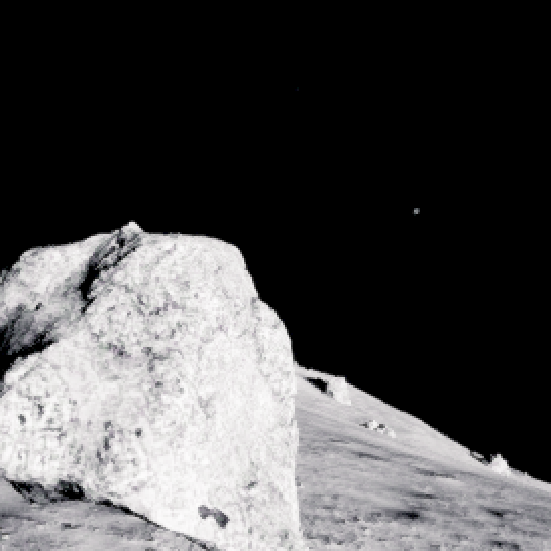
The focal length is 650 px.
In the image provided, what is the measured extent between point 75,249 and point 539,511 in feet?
42.3

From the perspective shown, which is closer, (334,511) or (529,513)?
(334,511)

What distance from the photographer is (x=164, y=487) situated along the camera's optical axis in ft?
4.01

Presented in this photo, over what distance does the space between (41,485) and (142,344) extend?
1.12ft

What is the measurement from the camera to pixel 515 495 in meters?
13.9

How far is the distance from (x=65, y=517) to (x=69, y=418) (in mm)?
4685

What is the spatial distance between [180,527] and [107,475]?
17 centimetres

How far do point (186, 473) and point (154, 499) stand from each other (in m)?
0.08

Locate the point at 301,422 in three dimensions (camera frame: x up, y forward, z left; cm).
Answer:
(-335, 1516, -44)

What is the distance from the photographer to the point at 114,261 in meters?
1.48

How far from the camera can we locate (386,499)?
9.70 m

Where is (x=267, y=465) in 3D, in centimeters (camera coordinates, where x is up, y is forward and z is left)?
(-43, 151, 3)

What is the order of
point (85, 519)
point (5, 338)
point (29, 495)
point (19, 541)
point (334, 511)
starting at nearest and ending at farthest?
point (29, 495) → point (5, 338) → point (19, 541) → point (85, 519) → point (334, 511)

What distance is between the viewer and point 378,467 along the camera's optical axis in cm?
1220

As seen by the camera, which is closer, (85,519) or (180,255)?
(180,255)

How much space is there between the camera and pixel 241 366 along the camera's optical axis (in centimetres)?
150

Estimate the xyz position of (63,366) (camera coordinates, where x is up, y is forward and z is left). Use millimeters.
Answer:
(-189, 1286, 442)

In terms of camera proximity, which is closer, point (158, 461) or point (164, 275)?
point (158, 461)

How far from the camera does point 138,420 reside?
1.25 meters

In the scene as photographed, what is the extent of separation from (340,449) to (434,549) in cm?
516

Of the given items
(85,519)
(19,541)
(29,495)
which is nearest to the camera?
(29,495)

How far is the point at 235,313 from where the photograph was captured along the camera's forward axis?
1.58 metres

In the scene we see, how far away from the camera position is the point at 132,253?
1467 mm
